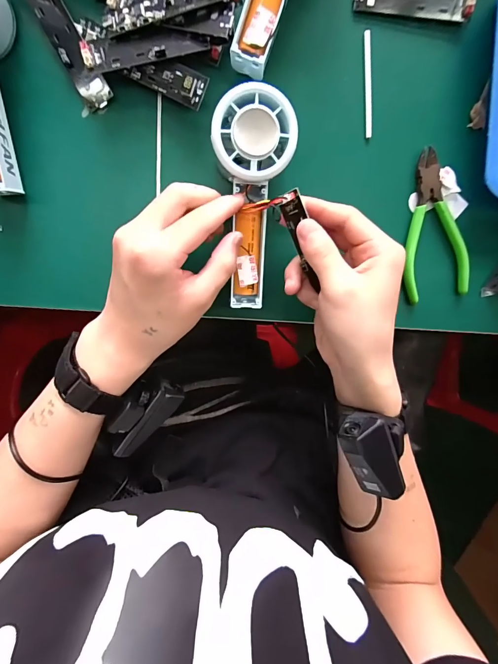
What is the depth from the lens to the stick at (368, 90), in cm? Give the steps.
Edge pixels: (366, 29), (369, 139)
Physical size across the line of sight ≈ 8.9 cm
Size in pixels = √((369 − 366)² + (139 − 29)²) = 110 px
Focal length ≈ 340 px
Depth = focal length × physical size / size in pixels = 340 × 8.9 / 110 = 27.5 cm
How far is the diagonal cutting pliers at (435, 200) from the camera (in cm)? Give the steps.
Edge pixels: (417, 161), (417, 302)
Physical size across the line of sight ≈ 12.3 cm
Size in pixels = 302 − 161 = 141 px
Depth = focal length × physical size / size in pixels = 340 × 12.3 / 141 = 29.7 cm
